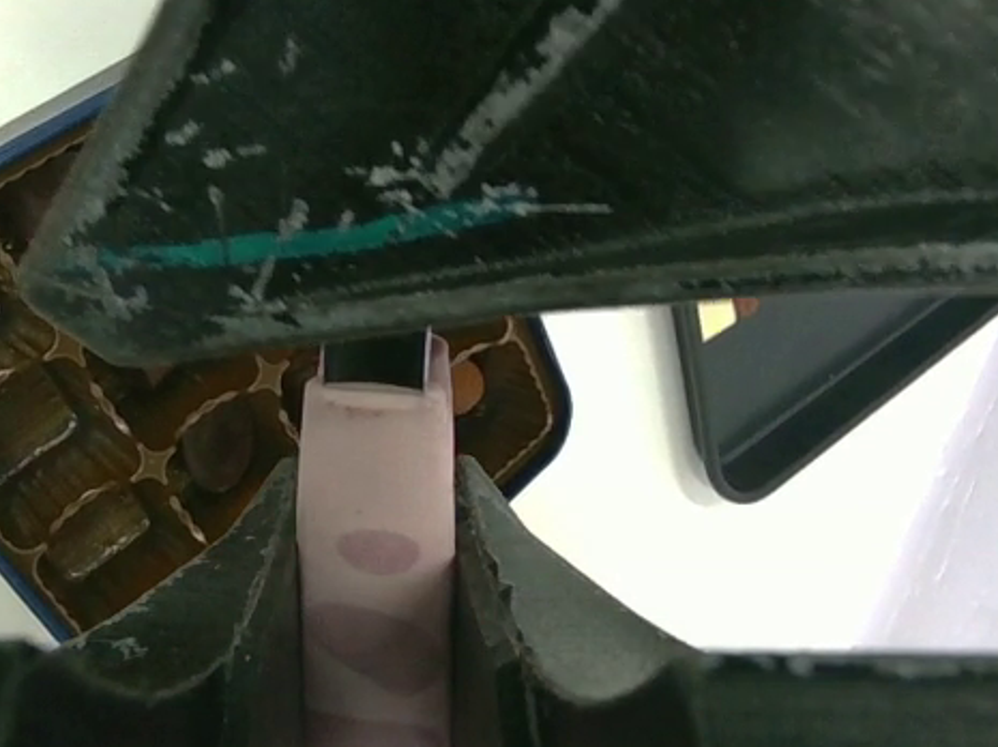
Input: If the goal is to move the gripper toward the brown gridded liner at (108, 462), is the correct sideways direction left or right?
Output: left
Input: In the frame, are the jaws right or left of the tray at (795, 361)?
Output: left
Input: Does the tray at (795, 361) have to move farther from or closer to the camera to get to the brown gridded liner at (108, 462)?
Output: closer
